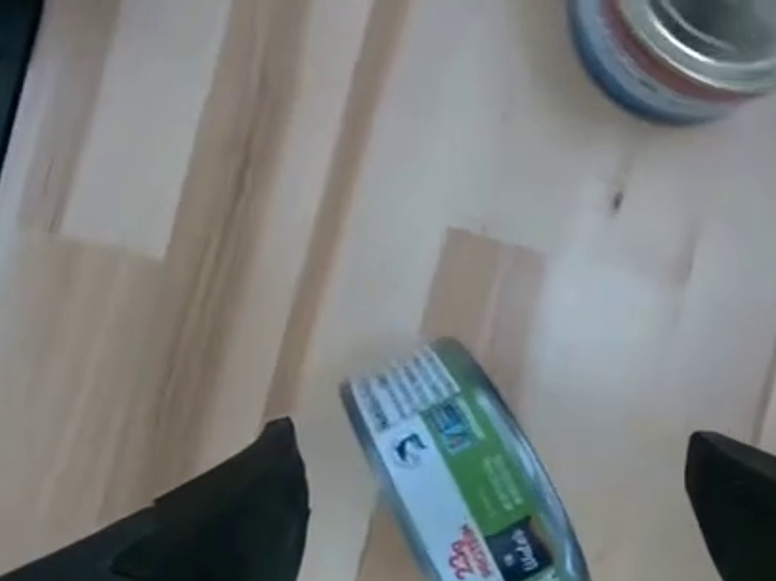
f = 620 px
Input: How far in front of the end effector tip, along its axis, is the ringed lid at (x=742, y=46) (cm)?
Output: It's 10.7 cm.
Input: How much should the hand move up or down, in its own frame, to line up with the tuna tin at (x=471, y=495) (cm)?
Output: In the gripper frame, the vertical correction needed to align with the tuna tin at (x=471, y=495) is 2.2 cm down.
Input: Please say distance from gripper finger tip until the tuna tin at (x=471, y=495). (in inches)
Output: The fingertips are 1.2 in from the tuna tin at (x=471, y=495).
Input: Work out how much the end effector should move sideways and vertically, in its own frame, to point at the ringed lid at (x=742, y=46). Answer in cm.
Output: The alignment correction needed for the ringed lid at (x=742, y=46) in the gripper's frame is 7.6 cm to the right and 7.5 cm up.
